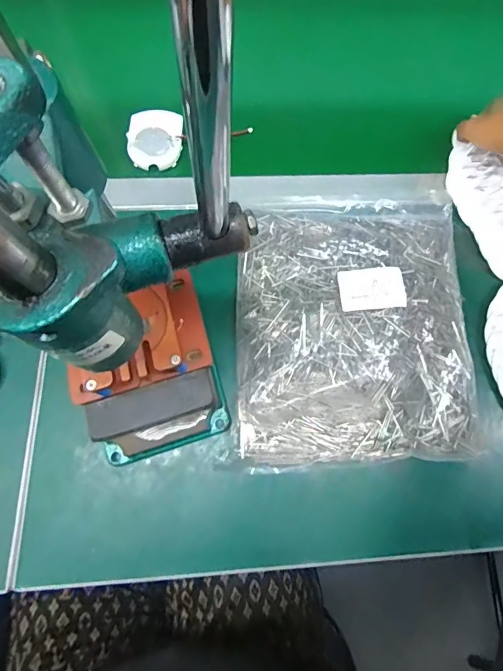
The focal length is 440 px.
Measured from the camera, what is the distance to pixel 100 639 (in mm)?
548

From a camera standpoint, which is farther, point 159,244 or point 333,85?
point 333,85

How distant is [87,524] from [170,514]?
68 mm

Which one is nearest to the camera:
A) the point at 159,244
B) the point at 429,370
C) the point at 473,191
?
the point at 159,244

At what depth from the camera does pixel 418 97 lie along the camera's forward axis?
564mm

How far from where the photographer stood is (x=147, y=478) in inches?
16.34

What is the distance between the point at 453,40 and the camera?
542 millimetres

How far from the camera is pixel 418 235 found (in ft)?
1.402

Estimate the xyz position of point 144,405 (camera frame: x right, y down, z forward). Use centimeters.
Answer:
(-8.3, 5.2, 37.1)

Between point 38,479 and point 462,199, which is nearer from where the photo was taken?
point 38,479

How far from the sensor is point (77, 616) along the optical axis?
1.793 ft

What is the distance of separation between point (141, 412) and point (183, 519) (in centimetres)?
10.9

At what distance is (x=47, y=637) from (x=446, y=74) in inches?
32.97

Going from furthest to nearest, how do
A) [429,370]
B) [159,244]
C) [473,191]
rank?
1. [473,191]
2. [429,370]
3. [159,244]

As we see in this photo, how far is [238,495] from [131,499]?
0.305ft

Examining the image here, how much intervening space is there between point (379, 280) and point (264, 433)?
17.5 cm

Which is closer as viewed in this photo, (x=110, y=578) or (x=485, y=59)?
(x=110, y=578)

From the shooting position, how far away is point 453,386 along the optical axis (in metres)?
0.393

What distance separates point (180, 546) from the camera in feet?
1.345

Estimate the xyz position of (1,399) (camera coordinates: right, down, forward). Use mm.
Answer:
(-222, 53, 425)

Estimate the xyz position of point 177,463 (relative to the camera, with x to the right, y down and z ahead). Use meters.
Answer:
(-0.063, 0.110, 0.418)

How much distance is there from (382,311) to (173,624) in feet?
1.436

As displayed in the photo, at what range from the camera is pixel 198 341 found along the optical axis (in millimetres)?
373
